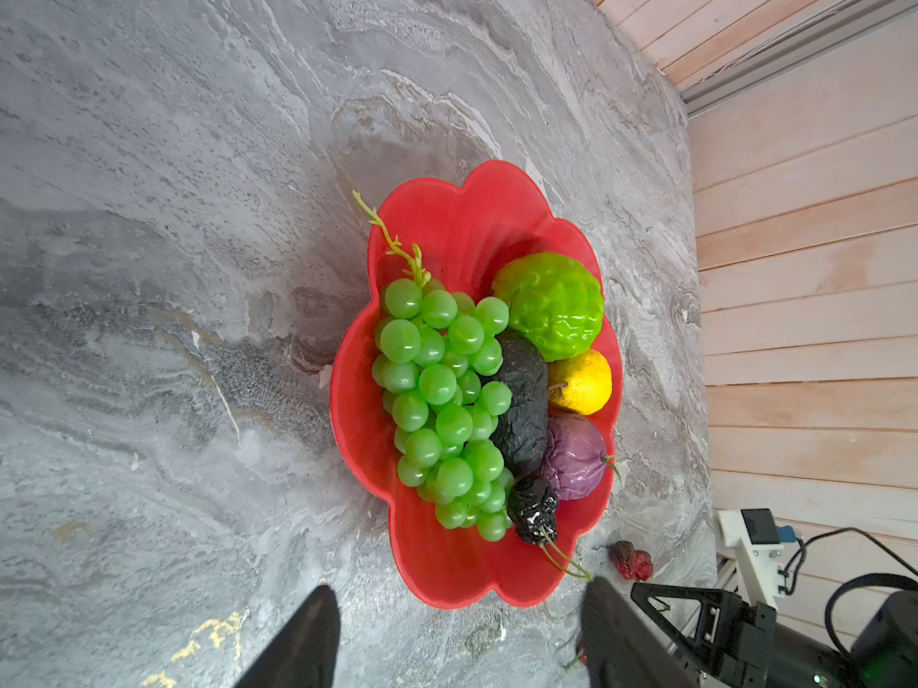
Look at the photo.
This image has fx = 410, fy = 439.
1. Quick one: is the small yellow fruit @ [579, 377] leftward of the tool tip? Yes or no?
no
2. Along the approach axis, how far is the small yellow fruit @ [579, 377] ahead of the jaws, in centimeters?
19.4 centimeters
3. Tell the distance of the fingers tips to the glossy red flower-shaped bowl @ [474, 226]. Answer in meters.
0.218 meters
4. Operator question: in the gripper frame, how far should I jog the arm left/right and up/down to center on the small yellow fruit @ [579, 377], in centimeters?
8.7 centimeters right, 4.6 centimeters down
